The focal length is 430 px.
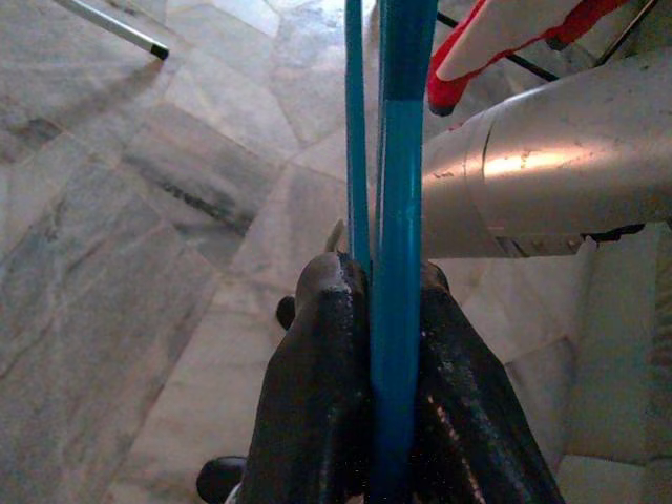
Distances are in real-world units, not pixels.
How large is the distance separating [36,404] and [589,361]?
98.6 cm

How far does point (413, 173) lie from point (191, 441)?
67.7 cm

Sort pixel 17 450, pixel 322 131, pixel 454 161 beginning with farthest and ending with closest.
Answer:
pixel 322 131, pixel 17 450, pixel 454 161

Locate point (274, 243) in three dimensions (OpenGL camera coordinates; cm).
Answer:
(-11.8, 1.8, -76.6)

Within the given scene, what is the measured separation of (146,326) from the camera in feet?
2.176

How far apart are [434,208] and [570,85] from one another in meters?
0.100

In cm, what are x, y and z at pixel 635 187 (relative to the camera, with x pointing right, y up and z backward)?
(13.5, 3.0, -19.0)

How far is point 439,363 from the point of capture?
61mm

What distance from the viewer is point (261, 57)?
900mm

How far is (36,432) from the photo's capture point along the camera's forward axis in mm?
584

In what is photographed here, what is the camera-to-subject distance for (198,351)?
67.1 cm

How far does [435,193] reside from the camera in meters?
0.268

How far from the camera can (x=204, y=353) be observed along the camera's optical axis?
26.45 inches

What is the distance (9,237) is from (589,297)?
1.117 m

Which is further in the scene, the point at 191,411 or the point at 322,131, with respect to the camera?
the point at 322,131

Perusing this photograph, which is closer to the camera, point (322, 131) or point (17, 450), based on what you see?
point (17, 450)

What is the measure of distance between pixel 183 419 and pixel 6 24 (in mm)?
783

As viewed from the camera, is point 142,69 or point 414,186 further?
point 142,69

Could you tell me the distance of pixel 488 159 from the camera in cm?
23.7

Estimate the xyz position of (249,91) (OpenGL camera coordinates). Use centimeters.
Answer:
(-18.5, 33.1, -86.3)

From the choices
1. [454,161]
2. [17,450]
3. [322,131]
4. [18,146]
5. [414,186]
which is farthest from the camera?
[322,131]

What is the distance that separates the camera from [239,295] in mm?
717

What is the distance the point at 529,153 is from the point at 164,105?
2.502 ft
